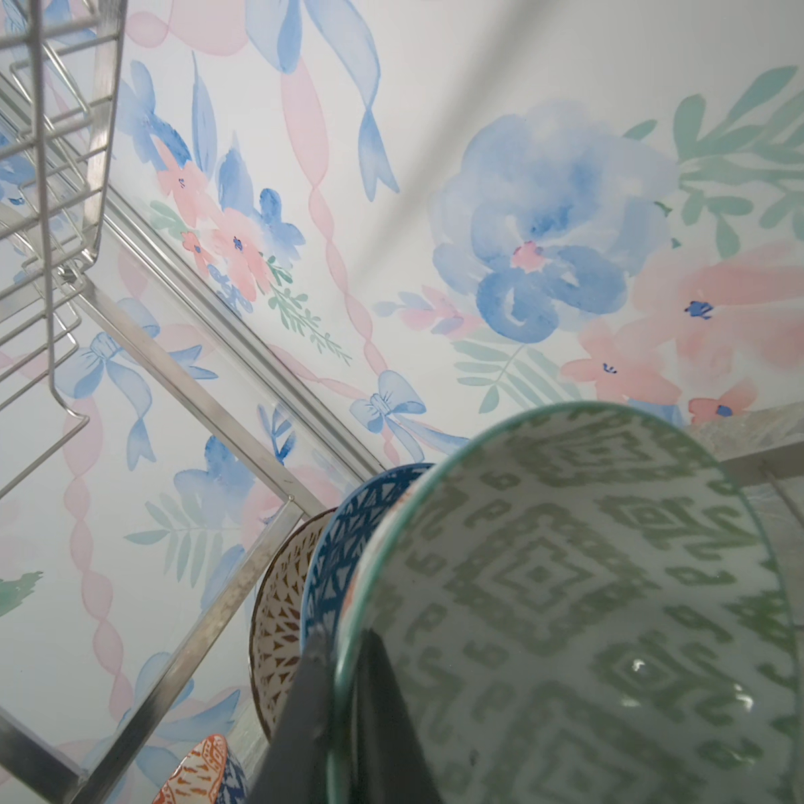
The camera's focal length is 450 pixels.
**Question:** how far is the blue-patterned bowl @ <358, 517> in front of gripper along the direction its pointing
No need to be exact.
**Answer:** About 6 centimeters.

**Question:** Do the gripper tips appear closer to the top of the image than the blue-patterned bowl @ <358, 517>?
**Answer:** No.

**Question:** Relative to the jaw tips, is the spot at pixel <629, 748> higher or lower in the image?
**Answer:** Lower.

